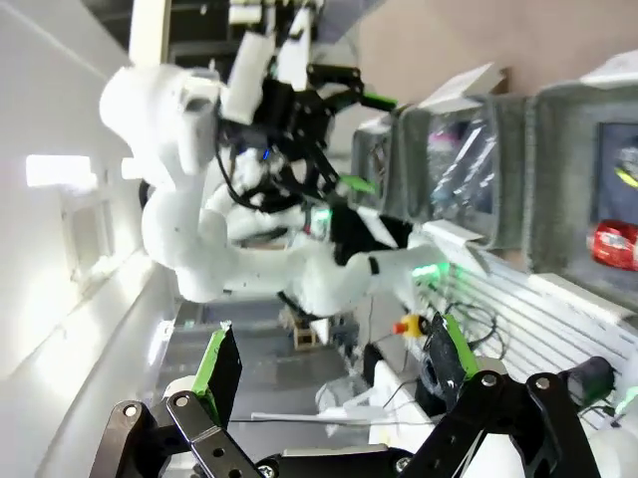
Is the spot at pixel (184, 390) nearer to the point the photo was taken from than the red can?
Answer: Yes.
